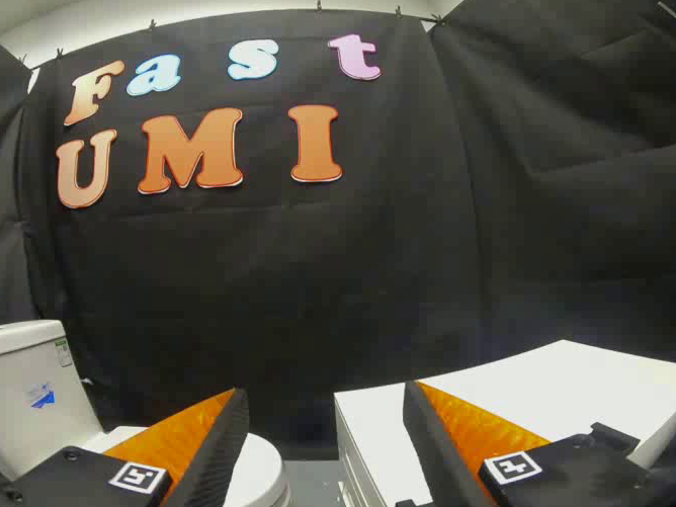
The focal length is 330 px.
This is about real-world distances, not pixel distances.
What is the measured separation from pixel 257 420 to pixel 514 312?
3.902 ft

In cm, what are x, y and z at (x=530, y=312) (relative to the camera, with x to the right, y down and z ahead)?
(75.5, 26.2, 109.3)

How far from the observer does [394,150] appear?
1225mm

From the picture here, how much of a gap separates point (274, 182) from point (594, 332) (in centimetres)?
135.1

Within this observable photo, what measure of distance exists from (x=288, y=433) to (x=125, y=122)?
174.2cm

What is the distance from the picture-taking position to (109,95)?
1.087 meters

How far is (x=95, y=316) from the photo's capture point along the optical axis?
1143mm

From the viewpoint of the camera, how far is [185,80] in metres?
1.126

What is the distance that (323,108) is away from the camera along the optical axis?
1.195 m

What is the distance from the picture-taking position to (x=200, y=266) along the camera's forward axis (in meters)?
1.170

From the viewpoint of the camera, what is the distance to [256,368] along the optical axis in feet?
3.920

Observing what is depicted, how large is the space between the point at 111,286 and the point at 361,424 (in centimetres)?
123.3

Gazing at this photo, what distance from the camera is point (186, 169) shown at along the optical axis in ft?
3.768

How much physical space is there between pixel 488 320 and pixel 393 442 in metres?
1.050

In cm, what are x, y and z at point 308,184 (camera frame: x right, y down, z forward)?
(-11.1, -29.7, 120.0)

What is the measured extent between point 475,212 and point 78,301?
1.828m

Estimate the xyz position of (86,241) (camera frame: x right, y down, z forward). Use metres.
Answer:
(-1.112, -0.060, 1.127)

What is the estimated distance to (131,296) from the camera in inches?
45.28
